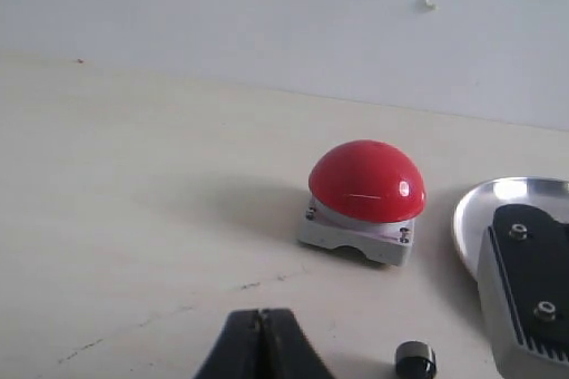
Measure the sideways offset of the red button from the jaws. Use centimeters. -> right: 8 cm
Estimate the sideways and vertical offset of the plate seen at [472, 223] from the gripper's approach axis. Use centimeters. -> right: 19 cm and down: 11 cm
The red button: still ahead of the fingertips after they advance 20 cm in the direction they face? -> yep
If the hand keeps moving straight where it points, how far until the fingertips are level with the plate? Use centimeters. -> roughly 34 cm
